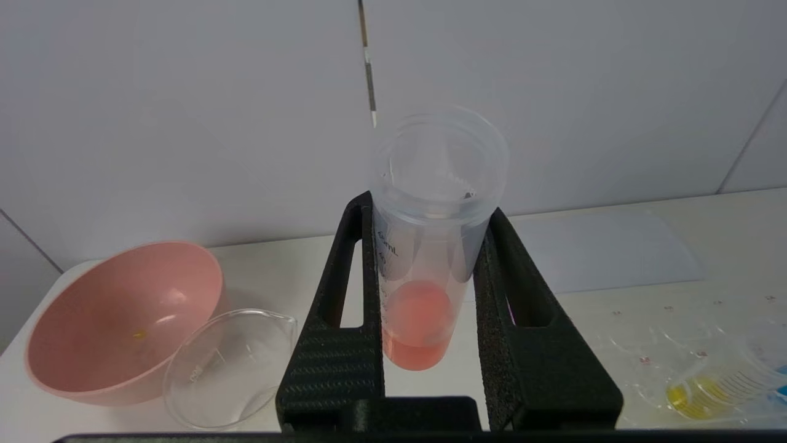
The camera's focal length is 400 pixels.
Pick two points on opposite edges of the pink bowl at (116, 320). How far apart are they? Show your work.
Real size ≈ 14.8 cm
Opposite edges: (71, 399), (173, 241)
Apparent size = √((173 - 71)² + (399 - 241)²) = 188 px
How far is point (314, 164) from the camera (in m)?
0.411
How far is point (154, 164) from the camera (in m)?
0.396
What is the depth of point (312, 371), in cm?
7.1
